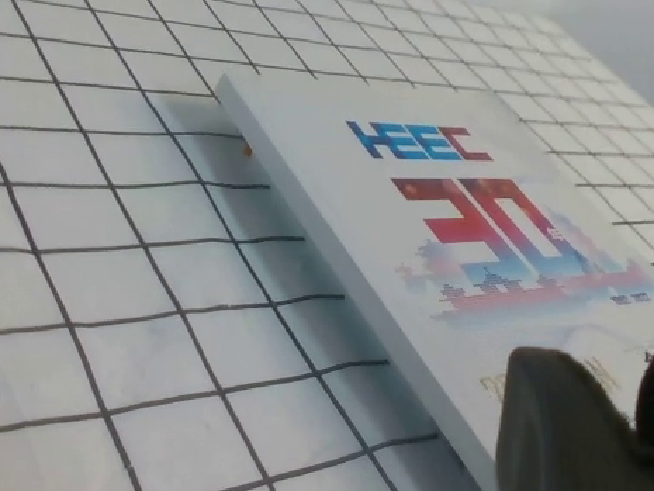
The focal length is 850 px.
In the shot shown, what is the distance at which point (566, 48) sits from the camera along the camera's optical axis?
0.844 meters

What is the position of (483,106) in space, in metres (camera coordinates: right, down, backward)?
(0.100, -0.090, -0.558)

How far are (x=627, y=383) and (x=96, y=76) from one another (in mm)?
300

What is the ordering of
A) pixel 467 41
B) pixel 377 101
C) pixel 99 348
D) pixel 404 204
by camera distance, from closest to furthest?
pixel 99 348 → pixel 404 204 → pixel 377 101 → pixel 467 41

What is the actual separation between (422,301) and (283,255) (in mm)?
71

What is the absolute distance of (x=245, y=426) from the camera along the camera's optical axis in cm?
31.3

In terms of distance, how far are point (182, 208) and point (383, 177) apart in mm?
106

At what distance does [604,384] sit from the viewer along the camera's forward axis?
0.382 meters

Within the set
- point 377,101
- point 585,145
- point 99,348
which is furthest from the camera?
point 585,145

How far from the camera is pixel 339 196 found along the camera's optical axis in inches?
15.92

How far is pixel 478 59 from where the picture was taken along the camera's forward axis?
0.720 m

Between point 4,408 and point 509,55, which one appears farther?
point 509,55

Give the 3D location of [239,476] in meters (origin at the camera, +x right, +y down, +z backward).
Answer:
(-0.030, 0.080, -0.296)

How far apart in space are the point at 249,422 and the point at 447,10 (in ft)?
1.829

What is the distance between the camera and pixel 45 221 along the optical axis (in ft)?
1.133

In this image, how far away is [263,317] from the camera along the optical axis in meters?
0.361

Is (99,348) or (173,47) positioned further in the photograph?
(173,47)

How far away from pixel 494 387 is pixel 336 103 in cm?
19.4

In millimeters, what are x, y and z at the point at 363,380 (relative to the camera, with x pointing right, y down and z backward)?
(15, 57, -360)

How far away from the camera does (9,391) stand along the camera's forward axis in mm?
279

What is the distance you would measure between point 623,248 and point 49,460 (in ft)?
1.128

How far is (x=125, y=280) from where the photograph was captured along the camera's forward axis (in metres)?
0.341

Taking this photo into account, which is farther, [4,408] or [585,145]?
[585,145]
